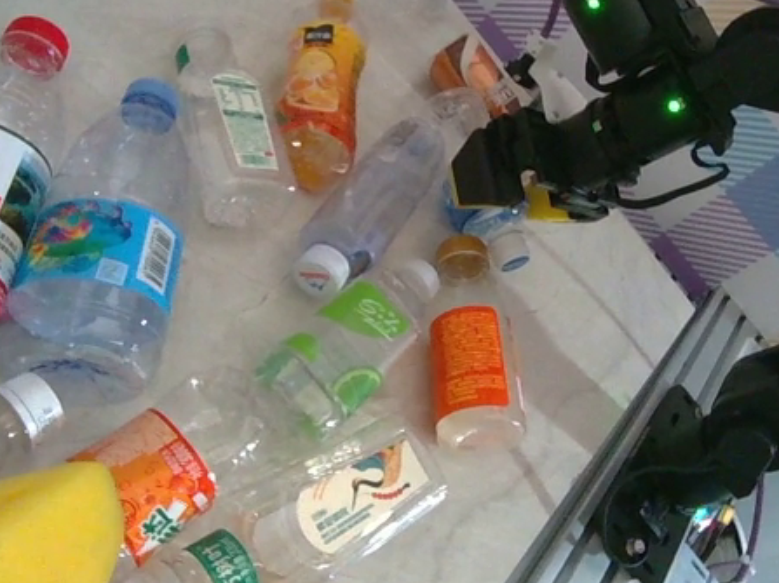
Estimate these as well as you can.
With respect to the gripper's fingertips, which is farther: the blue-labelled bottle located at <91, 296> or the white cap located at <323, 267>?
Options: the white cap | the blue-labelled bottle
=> the white cap
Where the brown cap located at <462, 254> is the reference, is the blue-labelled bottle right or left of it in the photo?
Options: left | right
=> left
